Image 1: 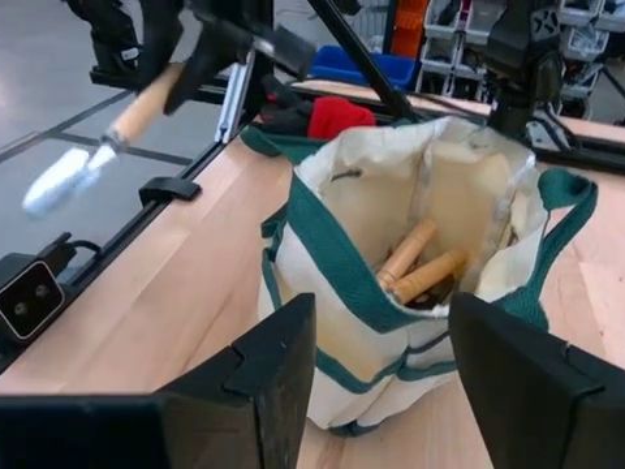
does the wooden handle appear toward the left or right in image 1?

left

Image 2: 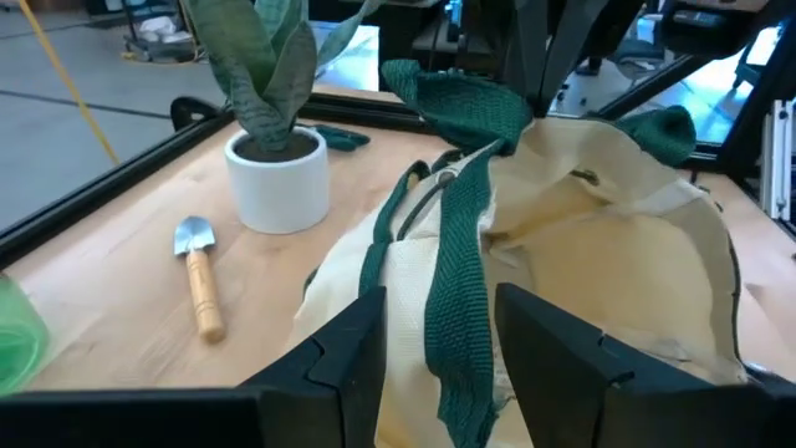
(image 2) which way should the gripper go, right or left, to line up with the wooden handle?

left

